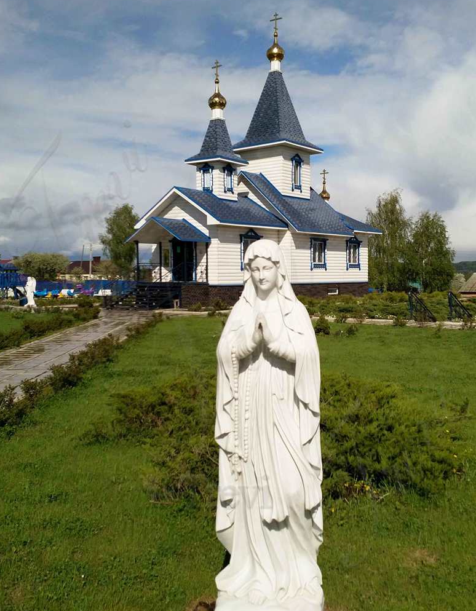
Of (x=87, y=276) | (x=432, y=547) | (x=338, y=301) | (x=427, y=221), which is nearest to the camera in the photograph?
(x=432, y=547)

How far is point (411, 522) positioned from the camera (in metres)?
4.82

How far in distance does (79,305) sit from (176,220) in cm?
578

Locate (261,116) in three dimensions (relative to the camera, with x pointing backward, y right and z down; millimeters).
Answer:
(-29963, 1222, -10019)

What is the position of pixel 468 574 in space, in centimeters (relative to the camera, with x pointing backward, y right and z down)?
(-409, 167, 195)

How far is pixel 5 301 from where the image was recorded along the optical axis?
31.7m

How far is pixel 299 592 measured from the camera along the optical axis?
10.6ft

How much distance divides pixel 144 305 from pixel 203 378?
17.6 m

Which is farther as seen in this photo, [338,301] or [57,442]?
[338,301]

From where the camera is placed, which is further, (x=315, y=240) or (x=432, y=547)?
(x=315, y=240)

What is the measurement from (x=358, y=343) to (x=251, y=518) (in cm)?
1147

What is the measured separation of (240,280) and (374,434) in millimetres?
20724

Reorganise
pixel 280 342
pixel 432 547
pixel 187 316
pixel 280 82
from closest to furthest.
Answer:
pixel 280 342 → pixel 432 547 → pixel 187 316 → pixel 280 82

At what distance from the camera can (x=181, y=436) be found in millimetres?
6309

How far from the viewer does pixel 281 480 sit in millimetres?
3273

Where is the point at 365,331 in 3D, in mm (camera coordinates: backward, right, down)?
(-17092, 3861, 770)

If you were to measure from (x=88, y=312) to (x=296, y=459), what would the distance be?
1824cm

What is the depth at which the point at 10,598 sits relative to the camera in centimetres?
387

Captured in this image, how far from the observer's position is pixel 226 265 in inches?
1010

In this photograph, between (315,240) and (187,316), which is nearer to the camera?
(187,316)

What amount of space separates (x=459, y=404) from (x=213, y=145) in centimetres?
2106

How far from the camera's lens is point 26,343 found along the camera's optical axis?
15.1 meters

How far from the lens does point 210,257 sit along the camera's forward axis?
25.3 meters
